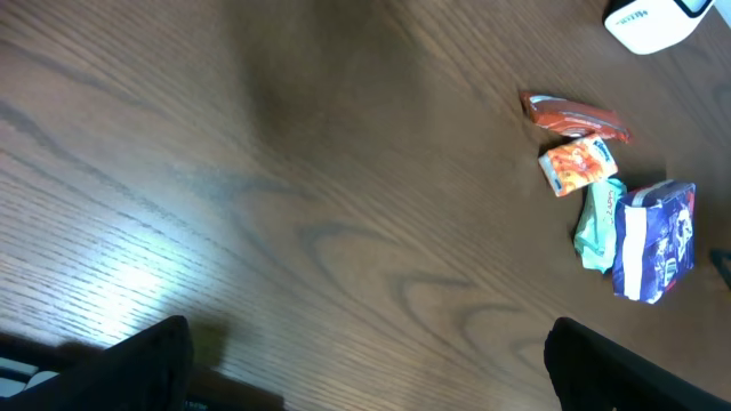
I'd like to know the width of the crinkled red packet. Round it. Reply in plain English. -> The crinkled red packet is roughly 4 cm across.
